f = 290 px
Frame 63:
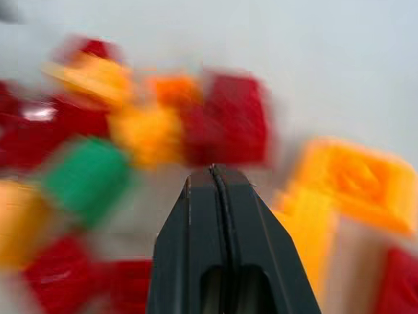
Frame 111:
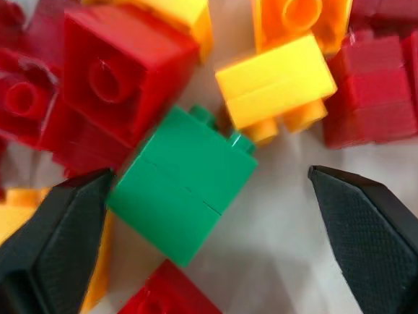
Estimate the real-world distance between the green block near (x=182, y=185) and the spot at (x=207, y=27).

~0.053 m

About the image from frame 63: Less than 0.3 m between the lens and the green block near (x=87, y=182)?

yes

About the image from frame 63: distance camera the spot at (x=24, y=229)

It's roughly 0.132 m from the lens.

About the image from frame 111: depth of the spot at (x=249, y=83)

0.083 m from the camera.

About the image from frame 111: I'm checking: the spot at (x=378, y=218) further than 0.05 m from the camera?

yes

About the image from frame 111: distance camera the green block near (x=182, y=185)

Its depth is about 0.086 m.

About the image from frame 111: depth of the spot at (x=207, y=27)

I'd say 0.093 m.

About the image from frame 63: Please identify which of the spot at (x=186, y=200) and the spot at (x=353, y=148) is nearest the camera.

The spot at (x=186, y=200) is nearer the lens.

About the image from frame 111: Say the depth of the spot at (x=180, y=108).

Its depth is about 0.087 m.

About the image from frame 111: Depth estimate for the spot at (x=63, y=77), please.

0.078 m or so.

